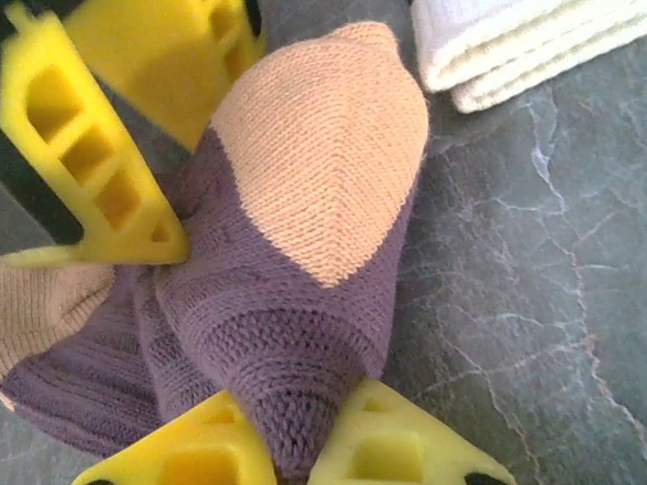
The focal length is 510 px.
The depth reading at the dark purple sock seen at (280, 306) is 8.7 cm.
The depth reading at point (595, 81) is 10.3 cm.
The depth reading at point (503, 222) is 10.7 cm.
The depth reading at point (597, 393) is 9.2 cm.
